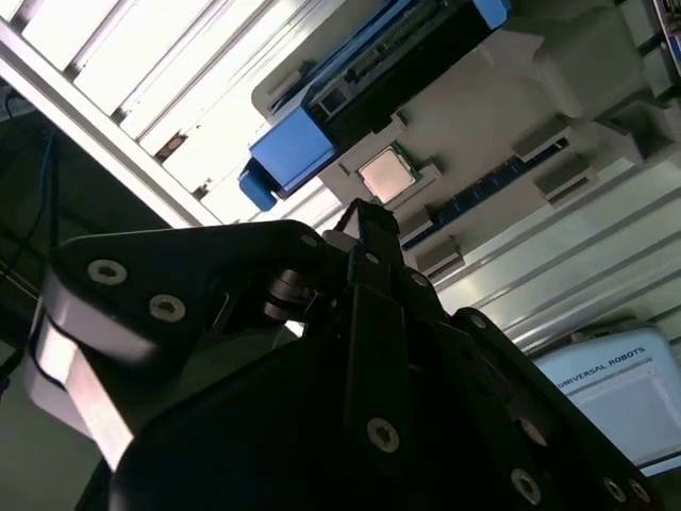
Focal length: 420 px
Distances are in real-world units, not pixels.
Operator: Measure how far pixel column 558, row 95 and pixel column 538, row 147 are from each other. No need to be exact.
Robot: 0.13 metres.
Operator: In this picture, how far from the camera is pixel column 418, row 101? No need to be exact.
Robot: 0.29 metres.
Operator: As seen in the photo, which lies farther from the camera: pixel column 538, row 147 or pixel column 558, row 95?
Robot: Pixel column 538, row 147.
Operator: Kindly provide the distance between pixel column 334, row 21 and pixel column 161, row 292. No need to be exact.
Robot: 0.25 metres.
